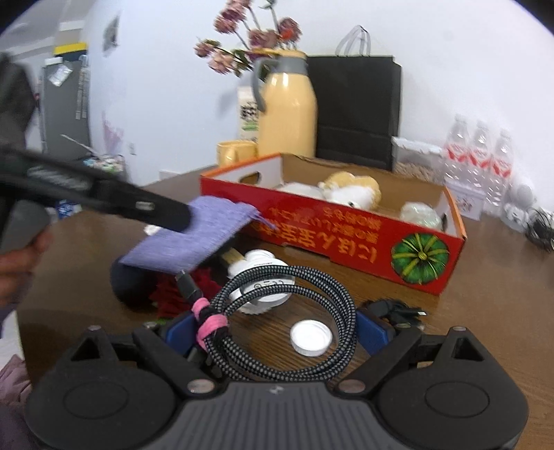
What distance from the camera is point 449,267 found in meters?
0.21

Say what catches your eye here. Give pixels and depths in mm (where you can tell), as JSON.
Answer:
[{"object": "small black cable", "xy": [395, 308]}, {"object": "red cardboard box", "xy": [346, 235], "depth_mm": 257}, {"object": "coiled black-and-white braided cable", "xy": [287, 312]}, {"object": "plush toy", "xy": [353, 190], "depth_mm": 364}]

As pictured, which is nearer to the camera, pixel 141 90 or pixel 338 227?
pixel 338 227

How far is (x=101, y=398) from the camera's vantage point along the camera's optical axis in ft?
0.14

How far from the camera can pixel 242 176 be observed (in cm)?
40.6

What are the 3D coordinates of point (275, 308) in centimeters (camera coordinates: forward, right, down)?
(22.1, -0.2, 5.1)

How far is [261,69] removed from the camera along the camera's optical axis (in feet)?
1.99

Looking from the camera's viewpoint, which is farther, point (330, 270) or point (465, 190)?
point (465, 190)

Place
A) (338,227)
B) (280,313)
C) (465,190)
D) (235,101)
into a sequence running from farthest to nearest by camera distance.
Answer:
(235,101)
(465,190)
(338,227)
(280,313)

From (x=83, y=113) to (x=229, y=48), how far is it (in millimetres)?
2166

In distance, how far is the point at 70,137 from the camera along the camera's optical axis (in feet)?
5.80

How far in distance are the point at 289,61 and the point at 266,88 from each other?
8.5 centimetres

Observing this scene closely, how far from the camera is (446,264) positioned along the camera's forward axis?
0.21m

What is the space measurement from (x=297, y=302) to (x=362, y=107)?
0.51m

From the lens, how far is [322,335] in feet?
0.60

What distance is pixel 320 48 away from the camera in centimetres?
58.6

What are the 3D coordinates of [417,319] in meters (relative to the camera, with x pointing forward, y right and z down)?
(0.190, 0.118, 0.059)

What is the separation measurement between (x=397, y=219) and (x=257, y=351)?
16.9 cm
